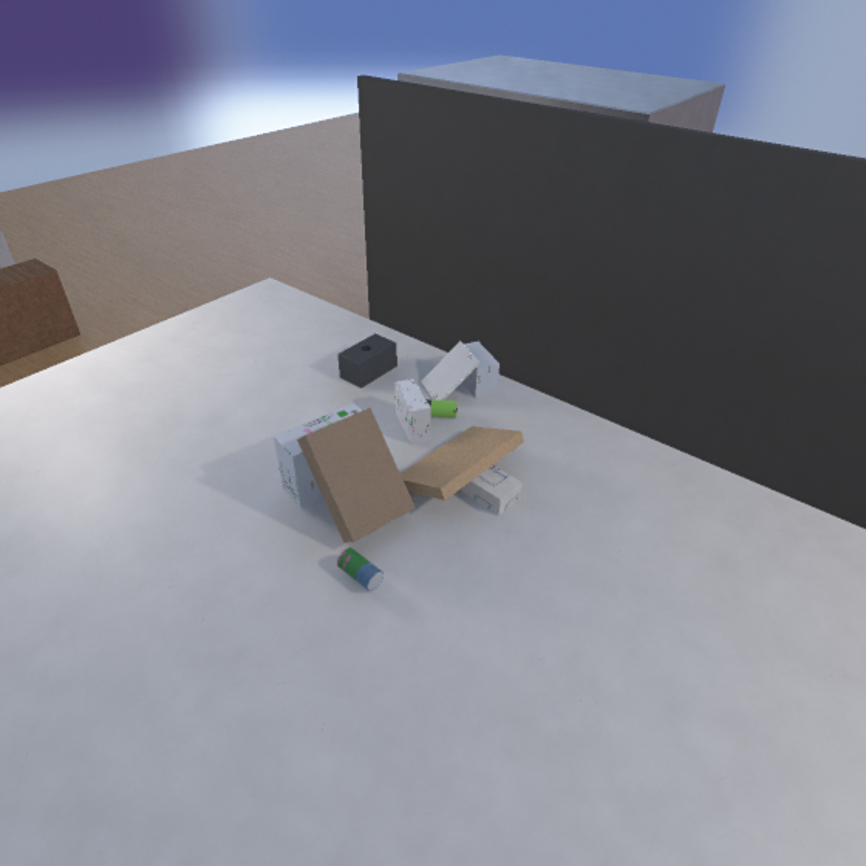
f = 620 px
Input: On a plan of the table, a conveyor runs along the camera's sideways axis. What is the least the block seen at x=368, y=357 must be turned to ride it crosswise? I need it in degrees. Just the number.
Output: 38
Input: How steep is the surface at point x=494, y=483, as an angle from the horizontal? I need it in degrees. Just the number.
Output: 1
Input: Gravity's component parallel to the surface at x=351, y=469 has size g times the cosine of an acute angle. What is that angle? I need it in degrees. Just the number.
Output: 43
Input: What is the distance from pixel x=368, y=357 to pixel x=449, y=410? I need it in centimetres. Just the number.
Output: 16
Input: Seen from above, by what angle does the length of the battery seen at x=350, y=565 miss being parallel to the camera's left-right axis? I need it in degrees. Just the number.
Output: 42
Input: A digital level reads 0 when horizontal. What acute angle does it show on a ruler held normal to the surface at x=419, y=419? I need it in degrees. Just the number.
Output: 0
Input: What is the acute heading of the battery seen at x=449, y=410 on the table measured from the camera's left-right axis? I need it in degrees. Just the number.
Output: 5
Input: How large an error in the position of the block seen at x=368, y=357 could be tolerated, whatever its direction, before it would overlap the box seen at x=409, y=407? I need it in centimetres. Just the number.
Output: 9
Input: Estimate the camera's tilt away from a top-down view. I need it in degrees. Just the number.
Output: 52
